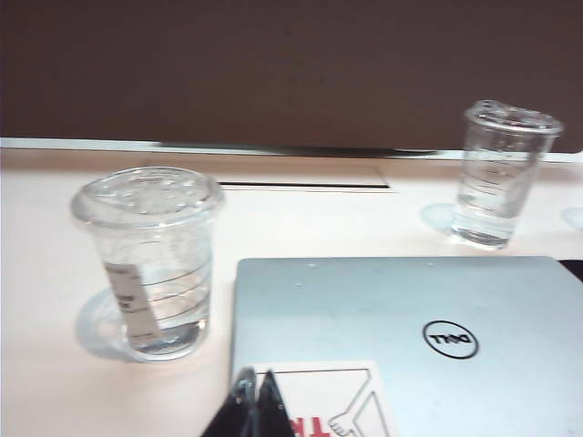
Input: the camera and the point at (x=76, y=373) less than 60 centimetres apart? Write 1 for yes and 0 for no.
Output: 1
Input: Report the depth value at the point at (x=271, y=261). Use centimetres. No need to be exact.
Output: Approx. 40 centimetres
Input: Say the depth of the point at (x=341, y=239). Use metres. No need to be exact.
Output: Approx. 0.48 metres
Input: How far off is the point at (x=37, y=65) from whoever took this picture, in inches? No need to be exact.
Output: Approx. 25 inches
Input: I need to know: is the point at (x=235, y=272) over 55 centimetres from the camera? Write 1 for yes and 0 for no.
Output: 0
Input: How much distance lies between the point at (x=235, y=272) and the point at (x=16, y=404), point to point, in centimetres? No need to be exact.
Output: Approx. 20 centimetres
